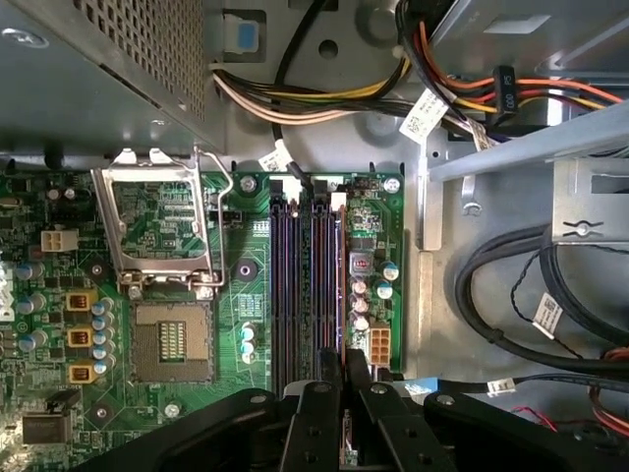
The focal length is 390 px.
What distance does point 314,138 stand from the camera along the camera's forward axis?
203 mm

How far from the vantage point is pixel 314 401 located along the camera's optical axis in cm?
10.7

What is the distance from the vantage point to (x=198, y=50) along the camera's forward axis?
151 mm

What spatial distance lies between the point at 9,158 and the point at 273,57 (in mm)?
144

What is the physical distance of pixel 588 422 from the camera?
0.713 feet

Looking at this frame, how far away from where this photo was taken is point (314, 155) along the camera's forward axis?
0.204 m

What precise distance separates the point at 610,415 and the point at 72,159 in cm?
29.9

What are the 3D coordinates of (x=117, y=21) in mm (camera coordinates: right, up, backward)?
(-44, 49, -85)

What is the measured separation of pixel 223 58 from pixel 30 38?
0.145 m

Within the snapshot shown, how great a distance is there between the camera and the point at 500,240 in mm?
208

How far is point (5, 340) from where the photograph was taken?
19.6 cm

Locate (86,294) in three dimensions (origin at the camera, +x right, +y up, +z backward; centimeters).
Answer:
(-11.2, -2.6, -18.8)

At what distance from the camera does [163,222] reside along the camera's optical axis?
19.5cm

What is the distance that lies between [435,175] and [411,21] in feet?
0.227

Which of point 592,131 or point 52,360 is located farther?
point 52,360

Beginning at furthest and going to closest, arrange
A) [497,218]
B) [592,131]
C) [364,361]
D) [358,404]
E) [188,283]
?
[497,218] > [188,283] > [364,361] > [358,404] > [592,131]

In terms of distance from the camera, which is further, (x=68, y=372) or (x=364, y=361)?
(x=68, y=372)

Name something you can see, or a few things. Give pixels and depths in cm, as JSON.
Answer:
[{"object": "processor socket", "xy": [173, 339], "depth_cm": 19.8}]
